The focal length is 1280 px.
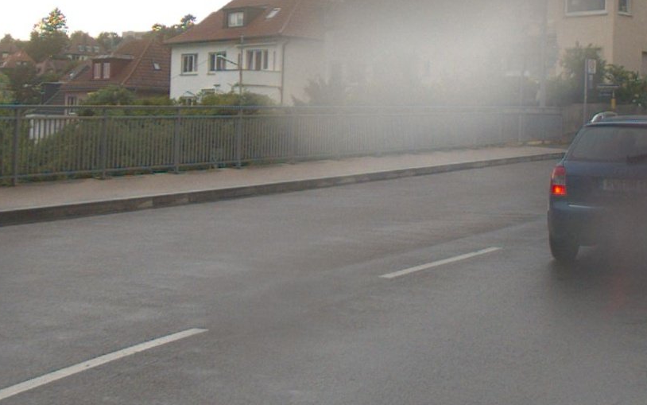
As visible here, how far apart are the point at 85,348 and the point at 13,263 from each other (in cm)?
444

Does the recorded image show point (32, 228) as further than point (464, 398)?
Yes

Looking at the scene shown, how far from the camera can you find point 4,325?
28.4 ft

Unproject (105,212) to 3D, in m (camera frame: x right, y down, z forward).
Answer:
(-3.03, 0.12, 17.84)

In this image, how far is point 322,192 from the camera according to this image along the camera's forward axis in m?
21.6

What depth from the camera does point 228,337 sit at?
27.5 feet

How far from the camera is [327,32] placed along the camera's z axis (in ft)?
252

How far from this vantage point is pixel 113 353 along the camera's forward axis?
7.73 m

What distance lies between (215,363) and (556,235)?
5.40 metres

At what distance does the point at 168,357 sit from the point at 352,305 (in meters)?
2.30

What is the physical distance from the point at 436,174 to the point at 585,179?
1571 centimetres

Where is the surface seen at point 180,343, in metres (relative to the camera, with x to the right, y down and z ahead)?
(-0.89, 0.83, 8.05)

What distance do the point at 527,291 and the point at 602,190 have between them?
5.41ft

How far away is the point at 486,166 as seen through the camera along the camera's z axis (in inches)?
1205

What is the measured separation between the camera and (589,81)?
185ft

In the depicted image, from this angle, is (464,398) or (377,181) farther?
(377,181)

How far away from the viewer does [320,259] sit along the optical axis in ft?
40.0

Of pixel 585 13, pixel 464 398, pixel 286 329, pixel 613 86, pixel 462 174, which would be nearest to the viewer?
pixel 464 398

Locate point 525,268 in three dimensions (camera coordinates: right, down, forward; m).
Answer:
(1.86, 0.57, 11.95)

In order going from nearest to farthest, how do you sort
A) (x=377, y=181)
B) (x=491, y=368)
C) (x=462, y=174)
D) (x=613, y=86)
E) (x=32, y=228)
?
(x=491, y=368) → (x=32, y=228) → (x=377, y=181) → (x=462, y=174) → (x=613, y=86)

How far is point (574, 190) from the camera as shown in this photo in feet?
39.1

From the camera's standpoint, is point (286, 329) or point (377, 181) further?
point (377, 181)

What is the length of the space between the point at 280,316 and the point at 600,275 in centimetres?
389
